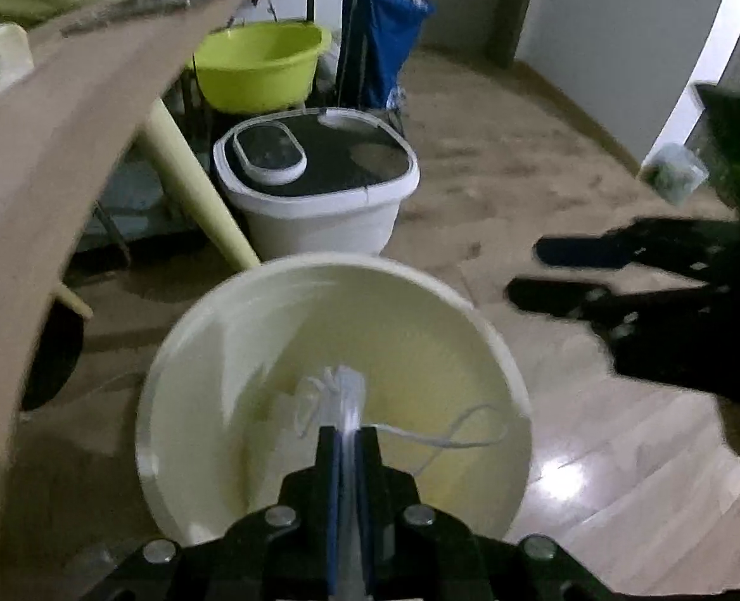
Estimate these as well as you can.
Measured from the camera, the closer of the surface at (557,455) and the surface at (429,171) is the surface at (557,455).
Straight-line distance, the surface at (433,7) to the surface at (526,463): 51.1 in.
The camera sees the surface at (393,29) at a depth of 38.6 in.
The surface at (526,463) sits 7.7 in from the camera.
